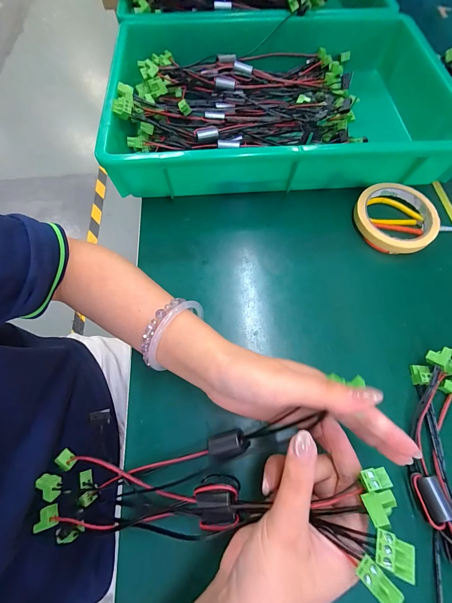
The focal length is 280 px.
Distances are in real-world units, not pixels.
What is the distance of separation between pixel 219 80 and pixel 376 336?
39.8 cm

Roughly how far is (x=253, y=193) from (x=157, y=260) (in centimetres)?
15.2

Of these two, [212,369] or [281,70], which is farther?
[281,70]

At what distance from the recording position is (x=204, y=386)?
0.717 ft

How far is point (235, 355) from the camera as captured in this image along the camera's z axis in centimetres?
20.2

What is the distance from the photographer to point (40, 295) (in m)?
0.255

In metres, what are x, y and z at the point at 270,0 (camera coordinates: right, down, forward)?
(0.073, -0.488, 0.406)

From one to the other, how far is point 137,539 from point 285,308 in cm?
23.6

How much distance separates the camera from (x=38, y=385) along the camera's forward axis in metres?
0.299

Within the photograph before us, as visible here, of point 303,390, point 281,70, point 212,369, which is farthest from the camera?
point 281,70

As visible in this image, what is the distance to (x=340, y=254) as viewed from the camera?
32.4cm

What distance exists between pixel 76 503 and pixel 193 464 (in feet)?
0.402

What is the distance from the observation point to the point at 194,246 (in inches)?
13.06

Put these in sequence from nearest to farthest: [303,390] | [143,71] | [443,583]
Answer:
[303,390], [443,583], [143,71]

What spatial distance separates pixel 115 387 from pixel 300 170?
15.32 inches

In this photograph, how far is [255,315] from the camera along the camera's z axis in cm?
30.1

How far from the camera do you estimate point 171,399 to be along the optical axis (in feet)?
0.898

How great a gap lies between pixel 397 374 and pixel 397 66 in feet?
1.550

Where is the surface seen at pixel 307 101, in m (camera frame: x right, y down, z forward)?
(0.121, -0.295, 0.382)

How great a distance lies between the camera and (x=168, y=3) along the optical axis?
41.2 centimetres

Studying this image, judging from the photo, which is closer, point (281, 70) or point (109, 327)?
point (109, 327)

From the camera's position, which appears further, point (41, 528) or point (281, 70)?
point (281, 70)

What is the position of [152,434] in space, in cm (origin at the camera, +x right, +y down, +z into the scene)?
(-6.5, 11.6, 26.4)
